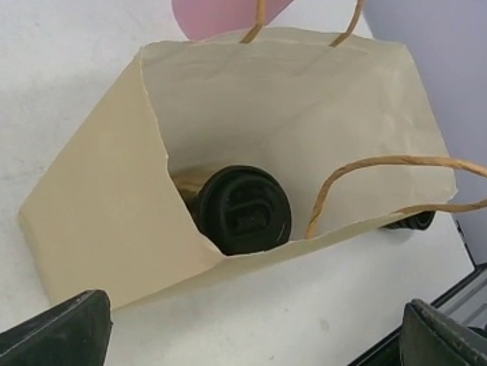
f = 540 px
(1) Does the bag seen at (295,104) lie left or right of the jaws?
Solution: right
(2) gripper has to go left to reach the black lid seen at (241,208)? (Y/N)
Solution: Y.
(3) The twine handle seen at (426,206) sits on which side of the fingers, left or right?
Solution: right
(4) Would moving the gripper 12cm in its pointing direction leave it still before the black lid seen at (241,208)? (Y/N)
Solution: Y.
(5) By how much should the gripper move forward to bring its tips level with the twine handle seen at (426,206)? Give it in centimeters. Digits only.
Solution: 16.3
